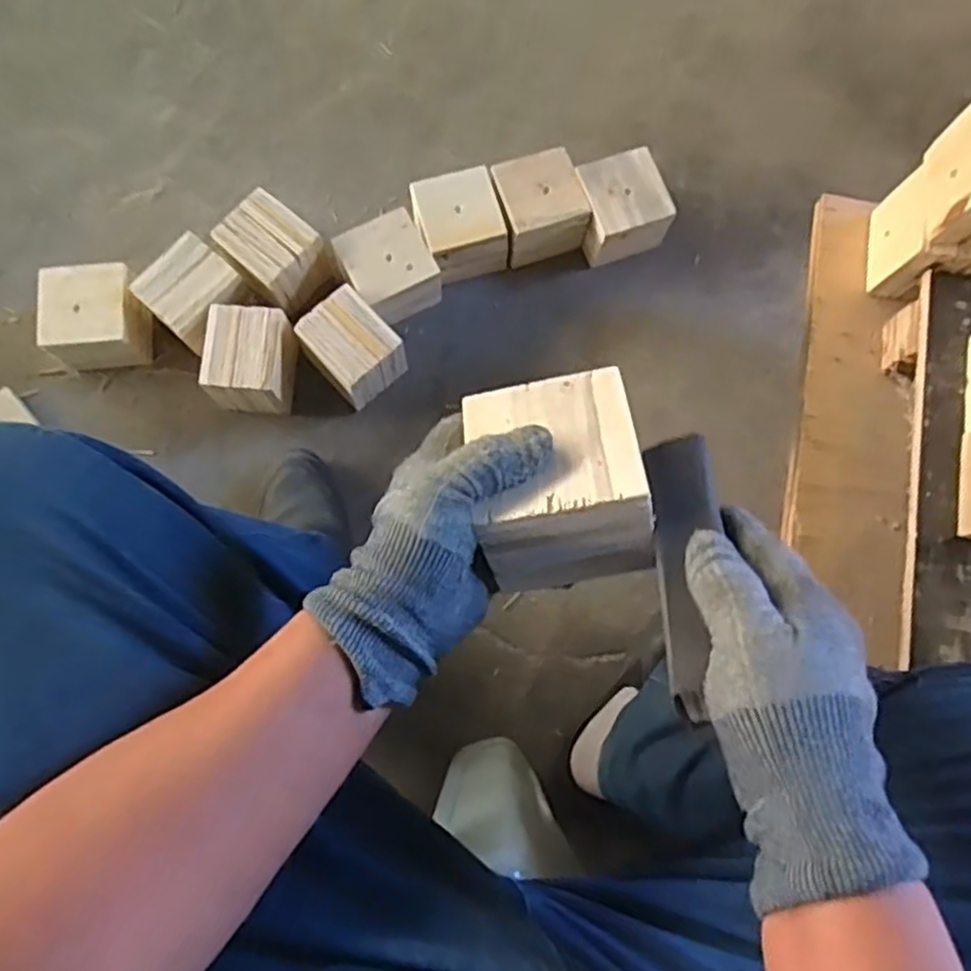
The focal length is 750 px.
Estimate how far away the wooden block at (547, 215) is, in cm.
91.0
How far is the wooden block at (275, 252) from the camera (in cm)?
87.3
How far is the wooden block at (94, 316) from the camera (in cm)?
85.9
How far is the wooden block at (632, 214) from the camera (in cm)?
91.0
